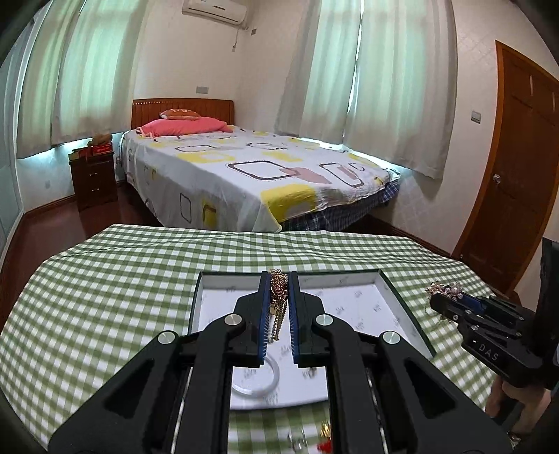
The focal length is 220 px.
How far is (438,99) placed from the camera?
1.041 metres

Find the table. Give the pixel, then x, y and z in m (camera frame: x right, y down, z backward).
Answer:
(105, 297), at (-0.291, 0.120, -0.257)

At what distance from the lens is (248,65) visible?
2.202 m

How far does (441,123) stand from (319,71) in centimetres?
116.1

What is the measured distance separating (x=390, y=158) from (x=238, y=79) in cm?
221.8

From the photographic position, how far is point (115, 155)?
1.632m

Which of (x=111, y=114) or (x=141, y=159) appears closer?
(x=141, y=159)

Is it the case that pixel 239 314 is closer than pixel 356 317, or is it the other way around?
pixel 239 314

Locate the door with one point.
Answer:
(517,168)

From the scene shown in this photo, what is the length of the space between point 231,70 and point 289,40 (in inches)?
36.59

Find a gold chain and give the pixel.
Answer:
(278, 300)

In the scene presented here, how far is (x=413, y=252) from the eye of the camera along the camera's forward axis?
560 millimetres

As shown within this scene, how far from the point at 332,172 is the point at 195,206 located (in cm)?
65.5

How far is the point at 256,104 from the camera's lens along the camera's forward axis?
7.625ft

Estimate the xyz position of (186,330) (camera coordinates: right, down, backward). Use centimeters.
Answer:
(-12.9, 14.6, -25.5)

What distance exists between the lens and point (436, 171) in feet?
4.113

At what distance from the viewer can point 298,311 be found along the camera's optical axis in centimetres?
7.9

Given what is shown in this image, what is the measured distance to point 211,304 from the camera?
0.302 metres

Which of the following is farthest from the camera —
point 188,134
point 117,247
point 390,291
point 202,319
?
point 188,134

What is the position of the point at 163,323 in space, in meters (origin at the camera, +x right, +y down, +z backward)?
(-0.166, 0.140, -0.253)
